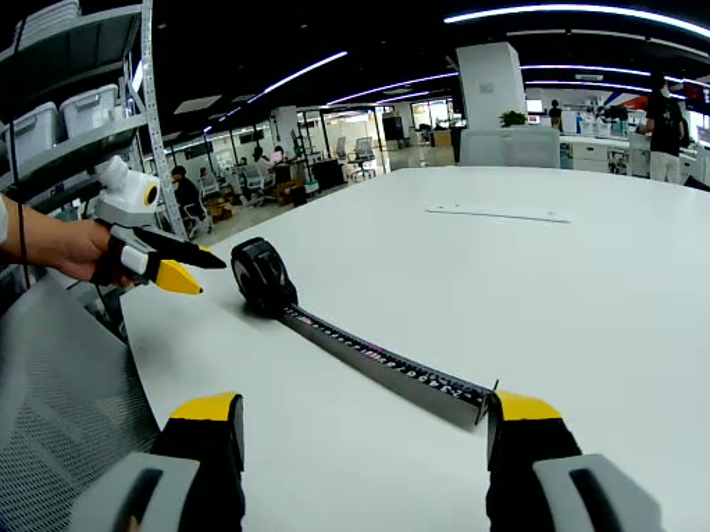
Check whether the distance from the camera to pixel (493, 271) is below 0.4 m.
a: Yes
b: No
a
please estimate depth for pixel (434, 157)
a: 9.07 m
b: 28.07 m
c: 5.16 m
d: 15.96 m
c
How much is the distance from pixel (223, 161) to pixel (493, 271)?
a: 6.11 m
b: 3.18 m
a
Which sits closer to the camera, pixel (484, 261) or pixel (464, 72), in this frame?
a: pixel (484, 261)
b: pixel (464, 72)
a
